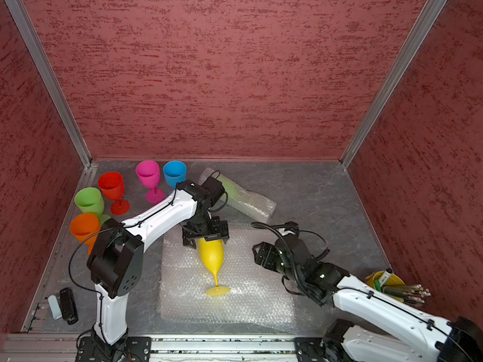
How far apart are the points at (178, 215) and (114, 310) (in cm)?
24.2
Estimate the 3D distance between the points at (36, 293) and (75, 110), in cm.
68.1
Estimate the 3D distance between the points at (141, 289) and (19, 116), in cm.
65.3
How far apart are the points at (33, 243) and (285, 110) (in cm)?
101.6
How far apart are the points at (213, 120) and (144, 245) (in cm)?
71.8
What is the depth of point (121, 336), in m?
0.649
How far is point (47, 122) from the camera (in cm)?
96.0
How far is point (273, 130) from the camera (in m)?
1.124
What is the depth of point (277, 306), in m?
0.805
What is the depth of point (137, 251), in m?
0.481
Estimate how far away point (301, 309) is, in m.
0.835
